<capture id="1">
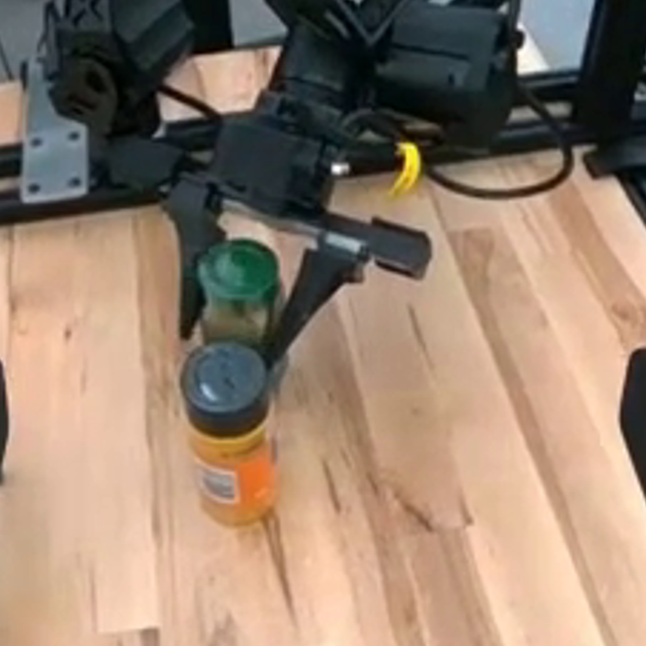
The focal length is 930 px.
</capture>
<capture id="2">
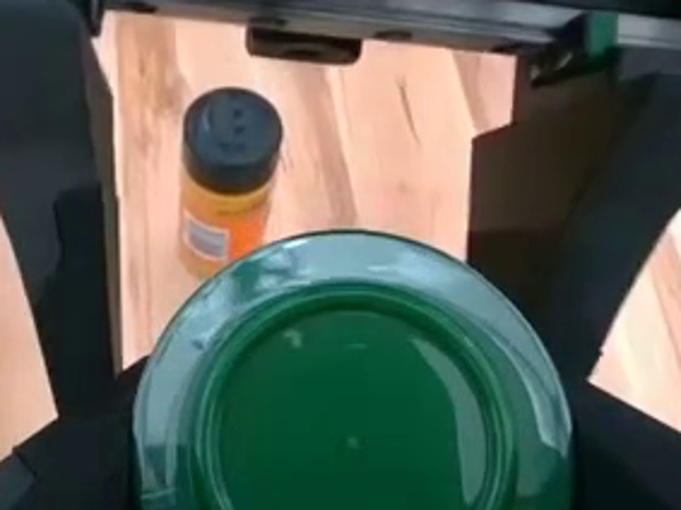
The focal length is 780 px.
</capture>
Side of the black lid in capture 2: left.
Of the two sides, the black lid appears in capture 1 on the left.
